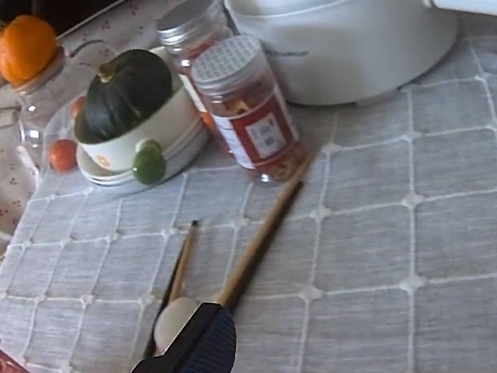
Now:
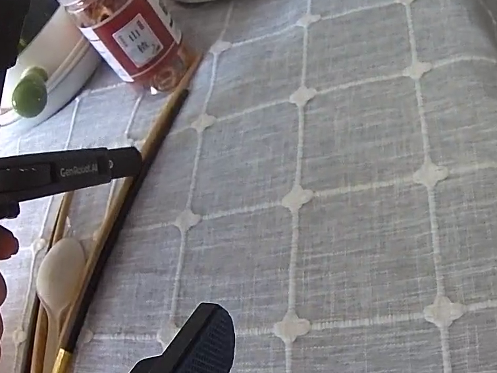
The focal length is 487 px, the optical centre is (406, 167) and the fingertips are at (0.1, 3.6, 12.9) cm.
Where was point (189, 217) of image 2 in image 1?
[313, 291]
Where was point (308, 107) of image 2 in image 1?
[418, 210]
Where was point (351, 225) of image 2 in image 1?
[461, 305]
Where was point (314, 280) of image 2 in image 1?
[431, 346]
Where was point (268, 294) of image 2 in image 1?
[390, 356]
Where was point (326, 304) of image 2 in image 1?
[441, 364]
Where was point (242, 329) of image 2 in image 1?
out of view
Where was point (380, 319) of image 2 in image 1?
out of view
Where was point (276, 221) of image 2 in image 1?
[395, 299]
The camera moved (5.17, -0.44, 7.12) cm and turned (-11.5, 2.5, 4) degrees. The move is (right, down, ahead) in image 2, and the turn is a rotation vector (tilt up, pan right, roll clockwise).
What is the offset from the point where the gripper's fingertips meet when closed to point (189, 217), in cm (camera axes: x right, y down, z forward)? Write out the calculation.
Match in image 1: (313, 291)
Lens distortion: too large to triangulate
Depth ≈ 26.3 cm
Right of the camera ≈ -12.7 cm
Down from the camera ≈ 2.9 cm
Offset = (right, down, depth) − fingertips = (-12.7, 2.9, 26.3) − (0.1, 3.6, 12.9) = (-12.8, -0.7, 13.4) cm
Between the fingers? no
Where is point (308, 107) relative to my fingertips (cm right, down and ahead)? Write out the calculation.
Match in image 1: (418, 210)
Lens distortion: small
With the camera's turn undone = (418, 210) rotated by (11.5, -2.5, -4) degrees = (396, 112)
Parallax in x = 396 − 308 = 88 px
Pixels from centre = 396 − 406 = -10 px
Depth = (focal length × move right − pixels from centre × move ahead) ÷ parallax = (487 × 5.17 − (-10) × 7.12) ÷ 88 = (2517.79 − (-71.2)) ÷ 88 = 2588.99 ÷ 88 = 29.4 cm
Right of the camera ≈ -6.1 cm
Down from the camera ≈ -3.7 cm
Offset = (right, down, depth) − fingertips = (-6.1, -3.7, 29.4) − (0.1, 3.6, 12.9) = (-6.2, -7.3, 16.5) cm
Between the fingers? no
